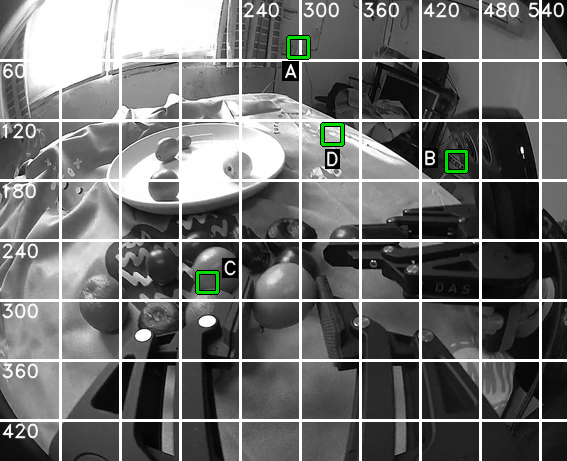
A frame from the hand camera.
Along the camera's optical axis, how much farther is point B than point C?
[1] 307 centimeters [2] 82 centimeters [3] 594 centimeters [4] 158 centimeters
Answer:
2
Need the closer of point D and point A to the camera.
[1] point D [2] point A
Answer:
1
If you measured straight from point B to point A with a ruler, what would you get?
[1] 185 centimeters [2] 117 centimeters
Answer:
2
